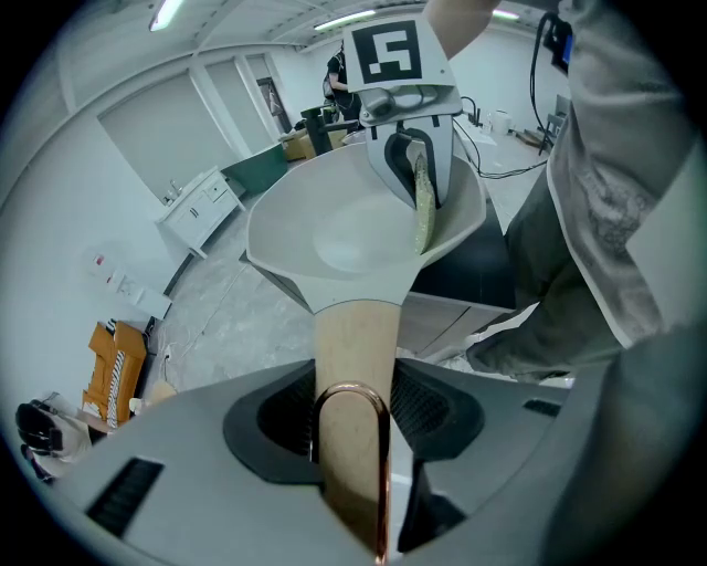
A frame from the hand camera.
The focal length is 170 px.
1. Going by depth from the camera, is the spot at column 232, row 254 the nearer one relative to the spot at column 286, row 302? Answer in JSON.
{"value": false}
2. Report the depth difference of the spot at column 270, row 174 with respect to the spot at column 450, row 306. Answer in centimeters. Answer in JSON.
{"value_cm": 216}
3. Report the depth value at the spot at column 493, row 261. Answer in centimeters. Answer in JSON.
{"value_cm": 20}
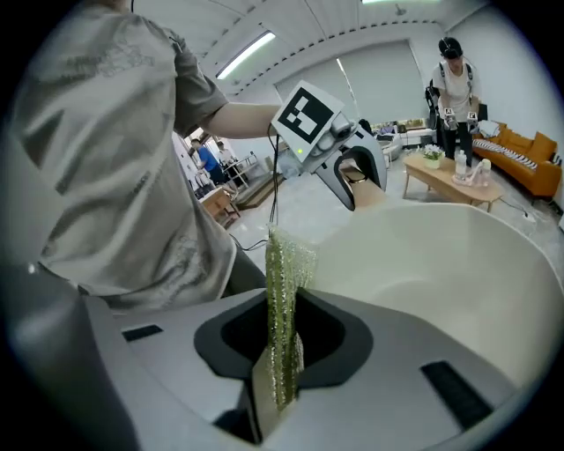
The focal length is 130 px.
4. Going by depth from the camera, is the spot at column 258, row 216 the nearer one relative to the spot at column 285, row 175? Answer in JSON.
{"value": true}
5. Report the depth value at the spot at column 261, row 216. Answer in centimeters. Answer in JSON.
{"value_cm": 258}
